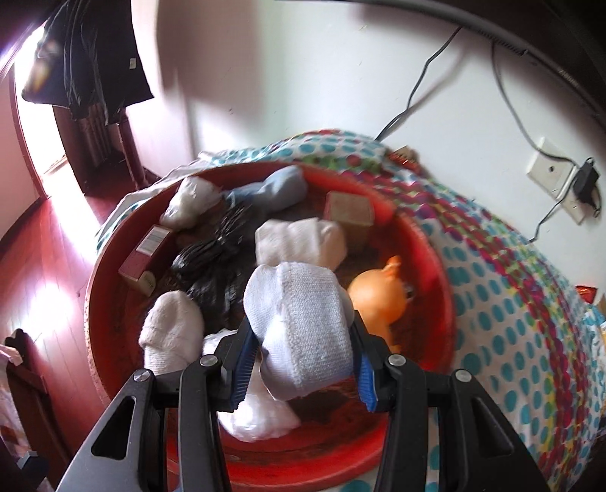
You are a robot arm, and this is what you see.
[request] Give the depth of the point at (435, 319) relative to the camera. Round it. Tell me briefly.
[reply] Maybe 17 cm.
[request] How far back from the lens is the point at (314, 190)? Round it. Answer in a sentence.
[reply] That's 29 cm.
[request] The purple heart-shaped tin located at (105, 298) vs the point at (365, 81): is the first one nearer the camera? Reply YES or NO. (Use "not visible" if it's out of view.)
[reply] not visible
[request] Locate the round red tray and estimate the distance from the camera (centimeters). (Use "not visible" if it's out of view.)
[reply] (443, 303), 17 cm
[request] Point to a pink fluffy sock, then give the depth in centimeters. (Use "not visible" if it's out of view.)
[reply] not visible
[request] Point to a rolled white sock. (Use "not visible" if it's out of view.)
[reply] (303, 326)
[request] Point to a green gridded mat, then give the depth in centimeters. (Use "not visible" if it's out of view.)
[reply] not visible
